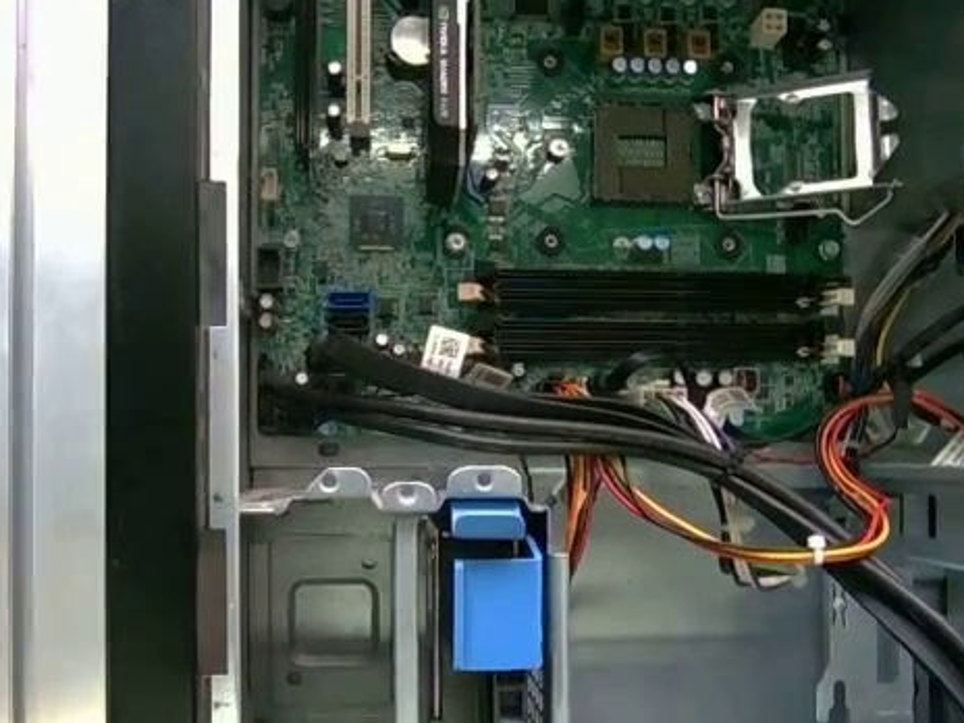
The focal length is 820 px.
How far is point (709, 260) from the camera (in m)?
0.341
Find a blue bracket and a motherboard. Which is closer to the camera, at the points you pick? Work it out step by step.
Blue bracket: pixel (497, 588), depth ≈ 19.4 cm
Motherboard: pixel (489, 156), depth ≈ 33.7 cm
Comparison: 19.4 < 33.7
Closer: blue bracket
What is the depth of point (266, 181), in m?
0.327
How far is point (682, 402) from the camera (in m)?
0.310
